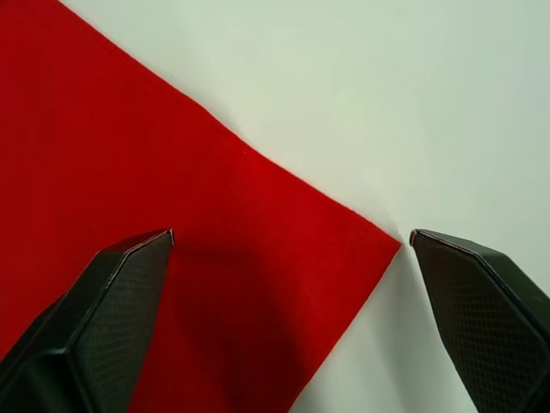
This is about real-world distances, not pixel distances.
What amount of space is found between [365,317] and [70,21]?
16.1 centimetres

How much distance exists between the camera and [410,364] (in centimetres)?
9.7

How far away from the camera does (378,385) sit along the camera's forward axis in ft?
0.314

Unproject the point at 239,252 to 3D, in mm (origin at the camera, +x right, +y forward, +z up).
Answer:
(-11, 106, -15)

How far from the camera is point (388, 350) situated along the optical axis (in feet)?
0.322

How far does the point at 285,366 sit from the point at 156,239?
52mm

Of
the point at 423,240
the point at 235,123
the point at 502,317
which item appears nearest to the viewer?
the point at 502,317

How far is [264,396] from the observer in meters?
0.095

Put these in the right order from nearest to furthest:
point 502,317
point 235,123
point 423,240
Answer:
point 502,317 → point 423,240 → point 235,123

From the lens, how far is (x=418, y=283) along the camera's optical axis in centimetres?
10.3

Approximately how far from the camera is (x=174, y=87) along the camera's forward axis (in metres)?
0.127

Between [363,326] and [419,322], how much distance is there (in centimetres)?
1.7

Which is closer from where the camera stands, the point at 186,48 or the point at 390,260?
the point at 390,260

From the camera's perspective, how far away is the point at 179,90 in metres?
0.127

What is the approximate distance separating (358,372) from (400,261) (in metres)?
0.035

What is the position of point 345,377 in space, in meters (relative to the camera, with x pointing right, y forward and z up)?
(0.021, 0.096, -0.050)

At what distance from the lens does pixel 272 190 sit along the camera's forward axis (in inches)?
4.44

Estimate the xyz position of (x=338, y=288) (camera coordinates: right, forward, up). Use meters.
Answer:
(0.020, 0.104, -0.026)

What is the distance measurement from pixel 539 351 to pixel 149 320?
0.255 feet

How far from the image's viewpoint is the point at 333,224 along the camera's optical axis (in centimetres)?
11.0

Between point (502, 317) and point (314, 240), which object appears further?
point (314, 240)

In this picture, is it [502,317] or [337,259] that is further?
[337,259]

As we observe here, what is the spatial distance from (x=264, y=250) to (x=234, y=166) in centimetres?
3.1
